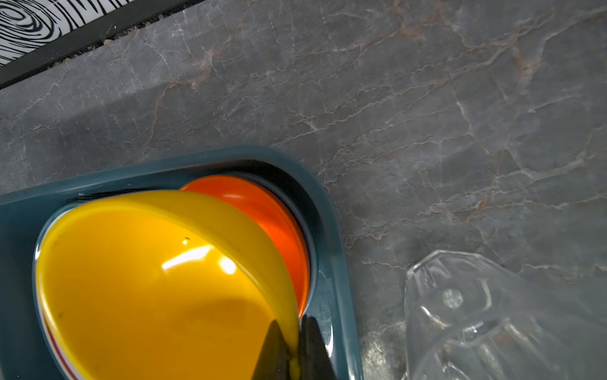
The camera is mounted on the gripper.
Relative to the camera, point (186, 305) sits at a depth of 11.9 centimeters.
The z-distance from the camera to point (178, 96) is 21.7 centimeters.
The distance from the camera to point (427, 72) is 16.6 centimeters.
